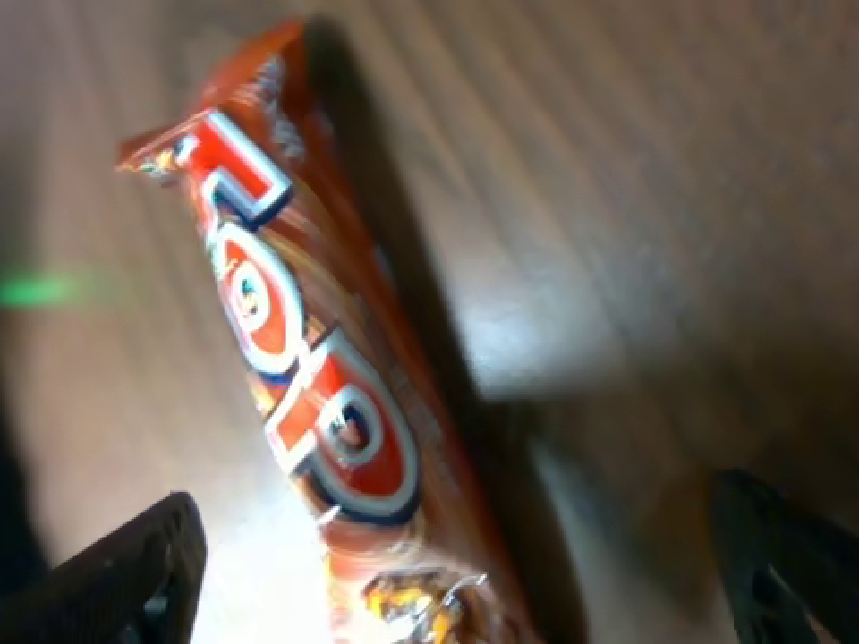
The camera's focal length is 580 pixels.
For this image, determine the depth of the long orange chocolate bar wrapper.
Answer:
The estimated depth of the long orange chocolate bar wrapper from the camera is 10.3 centimeters.
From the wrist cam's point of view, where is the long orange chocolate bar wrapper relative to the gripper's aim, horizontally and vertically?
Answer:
Along its own axes, the gripper should go toward the long orange chocolate bar wrapper by 1.5 centimeters to the left and 1.1 centimeters up.
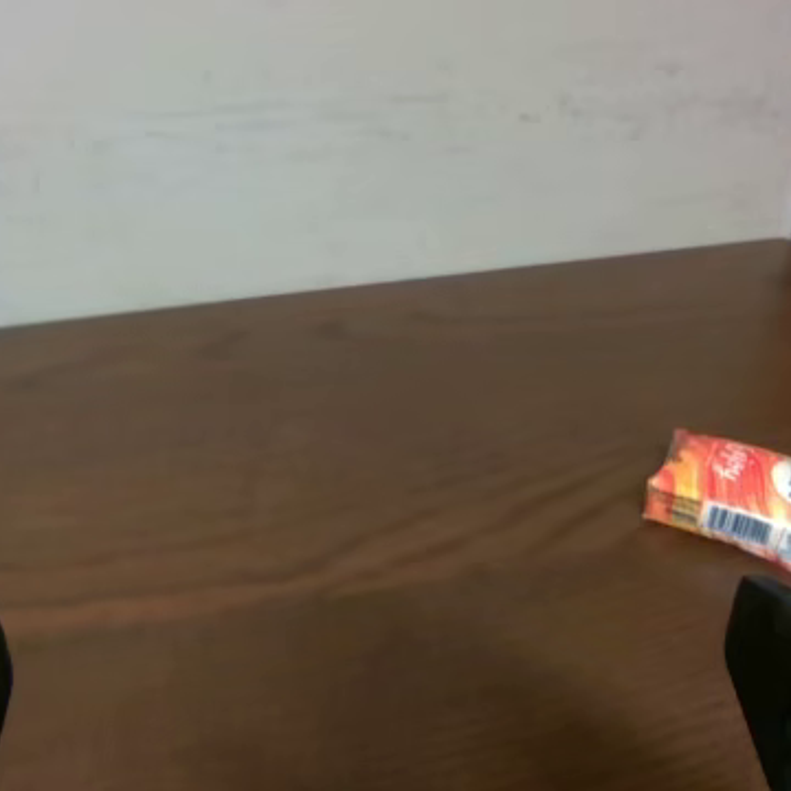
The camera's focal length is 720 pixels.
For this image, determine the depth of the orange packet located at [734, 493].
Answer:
The estimated depth of the orange packet located at [734, 493] from the camera is 33.4 centimeters.
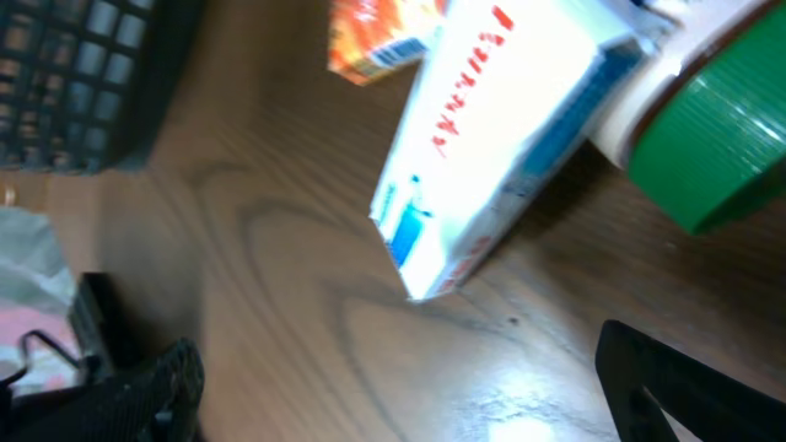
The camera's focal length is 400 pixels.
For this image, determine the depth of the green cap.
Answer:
The estimated depth of the green cap from the camera is 8.4 centimeters.
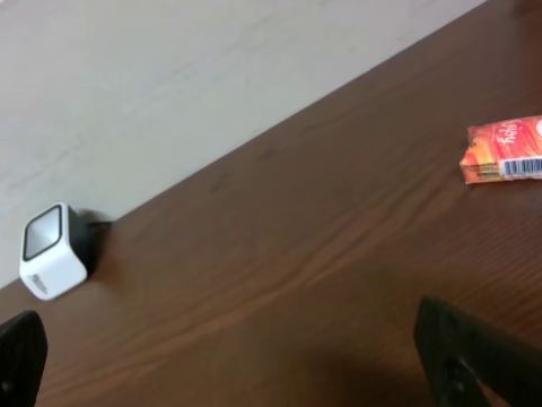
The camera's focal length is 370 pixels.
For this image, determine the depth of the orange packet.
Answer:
The estimated depth of the orange packet from the camera is 27.6 centimeters.
